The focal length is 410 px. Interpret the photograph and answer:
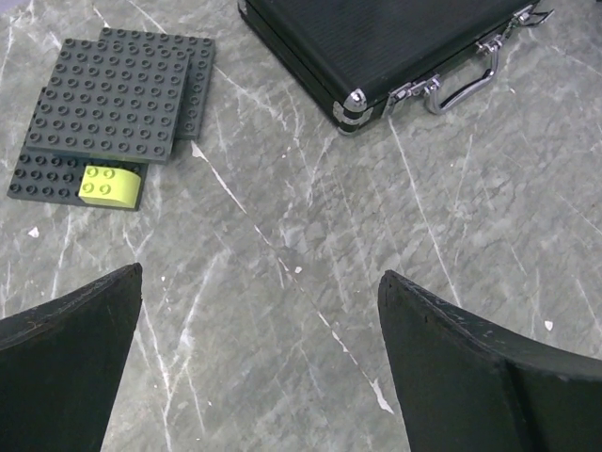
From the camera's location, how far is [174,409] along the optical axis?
34.2cm

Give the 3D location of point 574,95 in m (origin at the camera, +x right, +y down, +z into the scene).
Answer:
(0.317, -0.152, 0.490)

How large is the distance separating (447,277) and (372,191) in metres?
0.11

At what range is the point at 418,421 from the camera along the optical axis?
11.1 centimetres

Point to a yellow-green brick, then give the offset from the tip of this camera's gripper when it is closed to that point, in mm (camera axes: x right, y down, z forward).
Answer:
(108, 185), offset (-165, -57, 220)

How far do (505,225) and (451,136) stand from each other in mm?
112

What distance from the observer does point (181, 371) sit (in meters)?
0.35

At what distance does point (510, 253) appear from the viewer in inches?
16.49

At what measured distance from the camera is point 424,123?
0.46 meters

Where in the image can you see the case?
[387,39]

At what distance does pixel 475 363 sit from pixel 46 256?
15.82 inches

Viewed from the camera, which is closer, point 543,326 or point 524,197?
point 543,326

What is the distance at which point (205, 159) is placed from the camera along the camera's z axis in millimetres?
419

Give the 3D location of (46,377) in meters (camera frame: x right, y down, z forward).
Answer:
(-0.055, 0.033, 0.084)

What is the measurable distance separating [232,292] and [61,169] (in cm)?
21.1

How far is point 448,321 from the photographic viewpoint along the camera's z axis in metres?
0.10

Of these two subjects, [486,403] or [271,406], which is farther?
[271,406]

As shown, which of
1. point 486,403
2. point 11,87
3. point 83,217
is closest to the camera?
point 486,403

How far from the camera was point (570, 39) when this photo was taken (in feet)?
1.70
